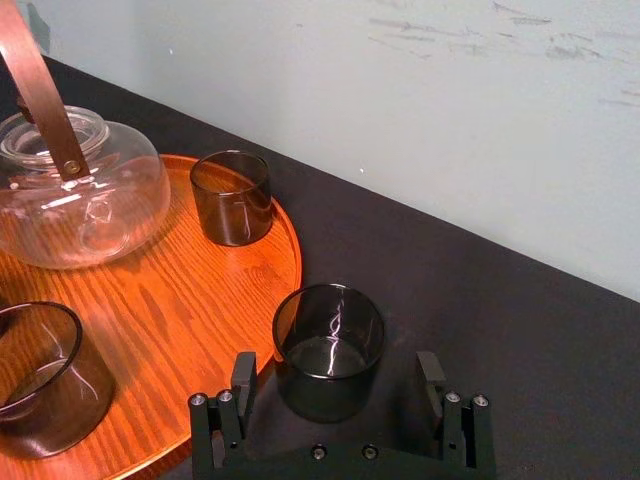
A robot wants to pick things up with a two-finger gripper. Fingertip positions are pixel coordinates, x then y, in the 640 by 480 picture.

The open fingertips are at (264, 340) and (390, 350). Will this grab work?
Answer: Yes

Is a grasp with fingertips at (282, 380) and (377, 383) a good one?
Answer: No

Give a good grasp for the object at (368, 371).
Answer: [[256, 347], [397, 362]]

